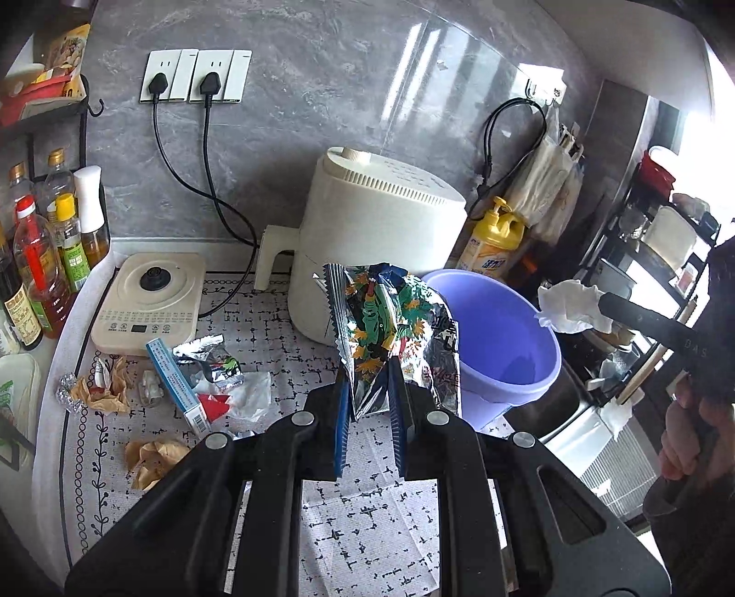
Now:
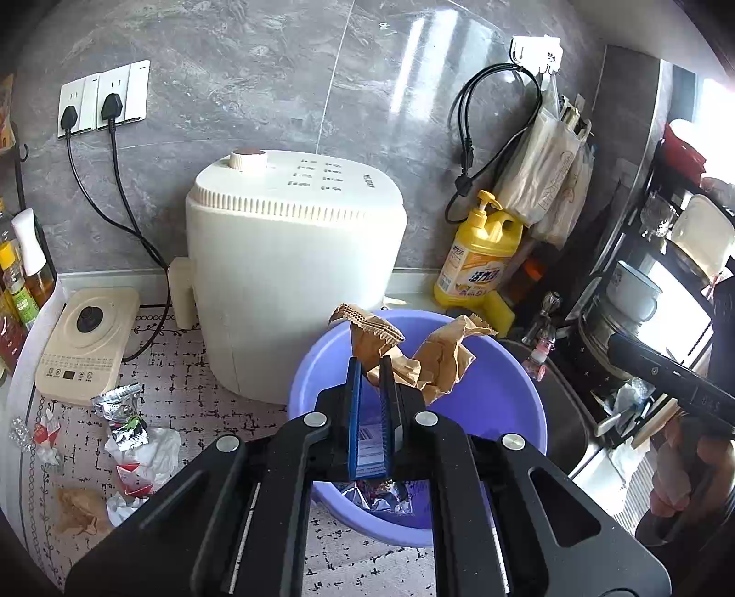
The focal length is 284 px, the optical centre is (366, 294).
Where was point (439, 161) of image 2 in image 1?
[466, 172]
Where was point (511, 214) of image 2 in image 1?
[517, 216]
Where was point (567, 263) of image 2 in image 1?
[558, 258]
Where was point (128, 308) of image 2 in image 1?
[198, 271]
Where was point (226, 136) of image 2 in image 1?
[312, 131]
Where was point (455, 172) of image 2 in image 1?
[477, 181]
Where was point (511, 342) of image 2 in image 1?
hidden
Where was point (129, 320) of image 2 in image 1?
[201, 281]
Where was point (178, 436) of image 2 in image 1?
[270, 377]
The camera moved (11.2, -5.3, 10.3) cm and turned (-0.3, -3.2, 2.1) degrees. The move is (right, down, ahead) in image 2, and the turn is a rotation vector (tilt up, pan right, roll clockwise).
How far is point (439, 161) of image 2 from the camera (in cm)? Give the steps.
Same point in image 1: (466, 172)
Lens distortion: too large to triangulate
Depth ≈ 42.5 cm
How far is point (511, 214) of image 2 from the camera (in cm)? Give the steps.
Same point in image 1: (517, 216)
Lens distortion: too large to triangulate
Depth ≈ 45.7 cm
